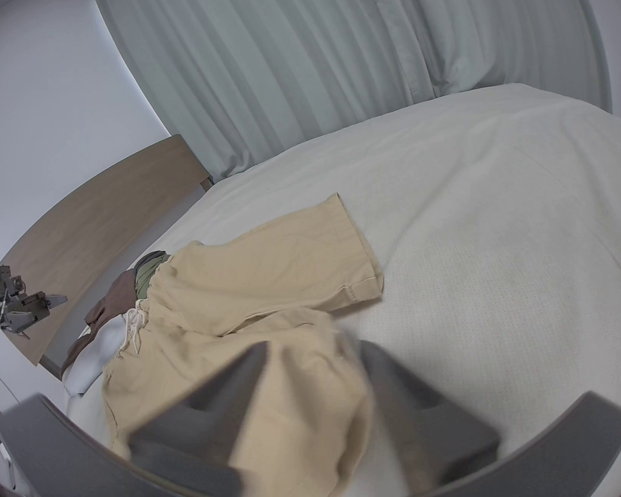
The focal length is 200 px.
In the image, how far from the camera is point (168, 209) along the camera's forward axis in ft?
3.366

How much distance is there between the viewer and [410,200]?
0.766ft

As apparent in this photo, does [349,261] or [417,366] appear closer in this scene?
[417,366]

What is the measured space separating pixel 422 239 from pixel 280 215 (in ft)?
0.892

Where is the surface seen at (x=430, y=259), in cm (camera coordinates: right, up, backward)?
(10.2, -1.0, -15.5)

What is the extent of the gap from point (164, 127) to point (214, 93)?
49.7cm

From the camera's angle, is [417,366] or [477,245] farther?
[477,245]

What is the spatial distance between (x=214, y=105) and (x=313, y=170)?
101.9cm

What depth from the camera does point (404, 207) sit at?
0.750 feet

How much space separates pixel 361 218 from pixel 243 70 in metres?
1.137

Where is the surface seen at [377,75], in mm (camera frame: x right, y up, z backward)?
(329, 842, -746)

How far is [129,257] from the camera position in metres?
0.805

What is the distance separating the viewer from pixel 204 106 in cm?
98.4

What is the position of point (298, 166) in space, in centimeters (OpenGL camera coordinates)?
(-4.0, 27.0, -63.4)

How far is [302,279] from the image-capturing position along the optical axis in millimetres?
199

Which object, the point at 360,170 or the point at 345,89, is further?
the point at 345,89

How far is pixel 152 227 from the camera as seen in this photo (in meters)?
0.935

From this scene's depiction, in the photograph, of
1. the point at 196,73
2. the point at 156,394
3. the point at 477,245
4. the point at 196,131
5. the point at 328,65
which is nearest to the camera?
the point at 477,245

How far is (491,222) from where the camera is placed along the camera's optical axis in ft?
0.485

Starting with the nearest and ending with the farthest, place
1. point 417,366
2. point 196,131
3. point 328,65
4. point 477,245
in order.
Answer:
1. point 417,366
2. point 477,245
3. point 328,65
4. point 196,131

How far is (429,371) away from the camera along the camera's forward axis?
10.0 cm

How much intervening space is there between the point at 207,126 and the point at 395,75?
112.7cm

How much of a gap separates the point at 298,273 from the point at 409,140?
418 millimetres
